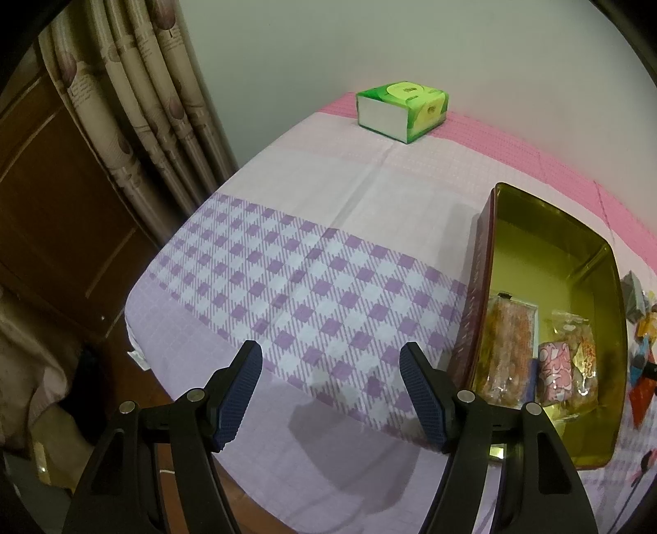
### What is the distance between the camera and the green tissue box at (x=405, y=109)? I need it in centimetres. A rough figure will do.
28

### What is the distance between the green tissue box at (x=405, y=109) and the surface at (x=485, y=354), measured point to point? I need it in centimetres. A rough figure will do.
31

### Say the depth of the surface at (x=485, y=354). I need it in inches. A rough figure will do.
5

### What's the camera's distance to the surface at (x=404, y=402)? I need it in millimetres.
157

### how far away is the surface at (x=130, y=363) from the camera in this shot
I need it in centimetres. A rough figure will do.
74

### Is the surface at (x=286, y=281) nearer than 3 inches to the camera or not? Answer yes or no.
No

